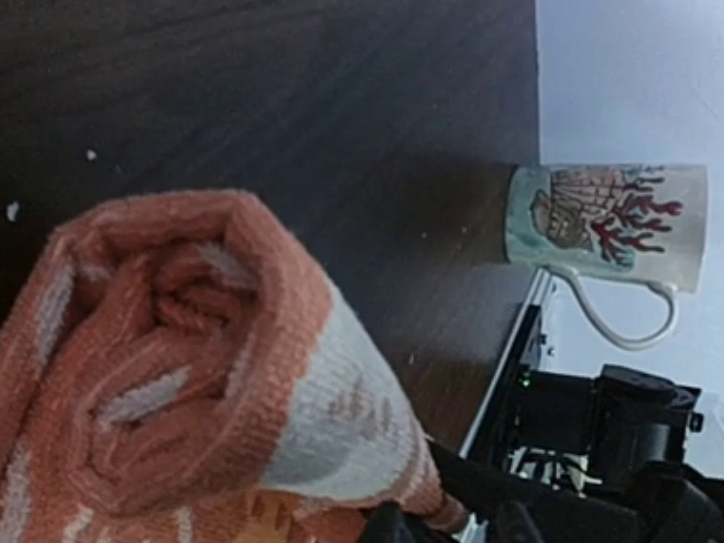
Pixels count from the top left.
1. To tow the orange towel at <185, 412> toward the nearer side edge of the picture, do you pull it left?
Yes.
2. Tapping the orange towel at <185, 412> on its left edge sends it which way, away from the centre or toward the centre of the image?
Toward the centre.
